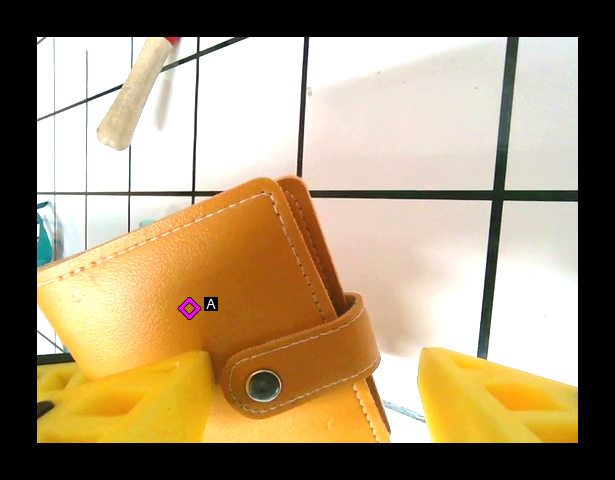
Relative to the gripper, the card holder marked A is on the left.
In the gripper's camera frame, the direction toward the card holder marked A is up.
